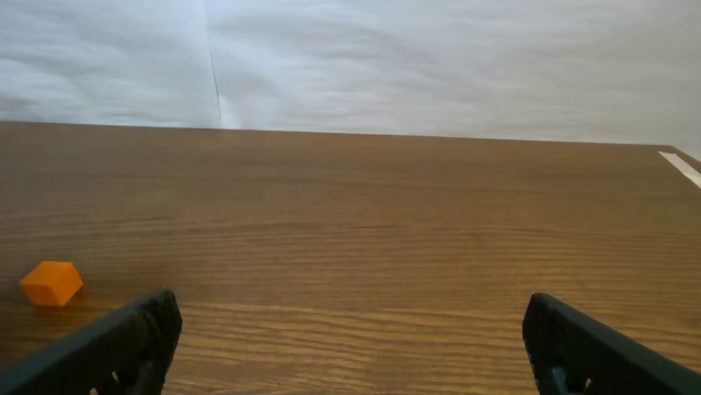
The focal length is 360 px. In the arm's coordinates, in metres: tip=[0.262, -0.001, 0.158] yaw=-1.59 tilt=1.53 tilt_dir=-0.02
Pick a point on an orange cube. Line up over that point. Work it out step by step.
Orange cube: at (52, 283)
Going straight down, the gripper lands: below the picture
Offset right in the picture ≈ -0.244 m
Offset up in the picture ≈ 0.143 m
Picture right, in the arm's axes = (cos(yaw), sin(yaw)) = (cos(-1.59), sin(-1.59)) = (-0.019, -1.000)
Picture up, in the arm's axes = (-sin(yaw), cos(yaw)) = (1.000, -0.019)
Move = offset right × picture right + offset up × picture up = -0.244 × (-0.019, -1.000) + 0.143 × (1.000, -0.019) = (0.148, 0.241) m
Goal = tip + move = (0.262, -0.001) + (0.148, 0.241) = (0.410, 0.240) m
Length of the move = √(0.148² + 0.241²) = 0.283 m
Lined up already (within 0.02 m)? 0.283 ≥ 0.02, so no
